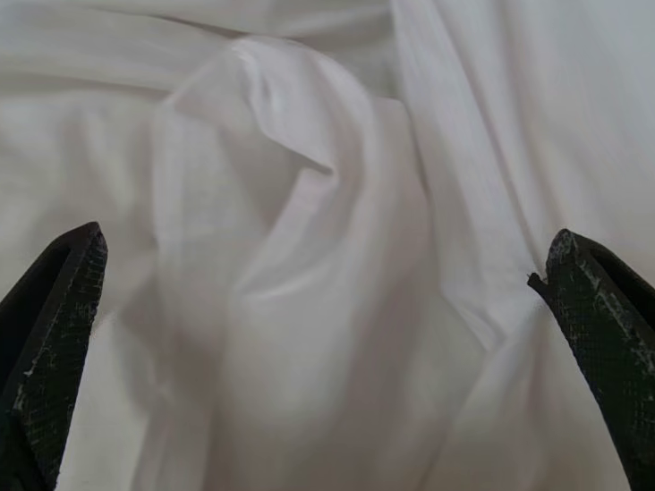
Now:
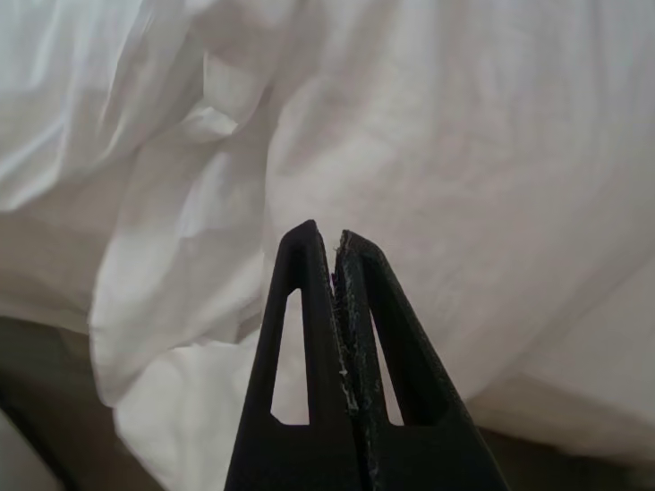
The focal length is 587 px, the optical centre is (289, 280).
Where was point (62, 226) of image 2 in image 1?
out of view
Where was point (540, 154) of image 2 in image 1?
out of view
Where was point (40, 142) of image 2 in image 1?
out of view
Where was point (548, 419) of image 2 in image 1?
out of view
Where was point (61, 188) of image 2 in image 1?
out of view
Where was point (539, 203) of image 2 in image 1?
out of view
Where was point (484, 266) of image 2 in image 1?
out of view
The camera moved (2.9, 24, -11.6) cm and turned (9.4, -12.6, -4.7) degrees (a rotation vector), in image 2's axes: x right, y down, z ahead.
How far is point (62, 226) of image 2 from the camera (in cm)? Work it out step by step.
Match in image 1: out of view, so can't triangulate
Depth by eye: about 31.1 cm
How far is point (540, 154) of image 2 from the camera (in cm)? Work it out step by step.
Match in image 1: out of view, so can't triangulate
Depth by eye: about 24.3 cm
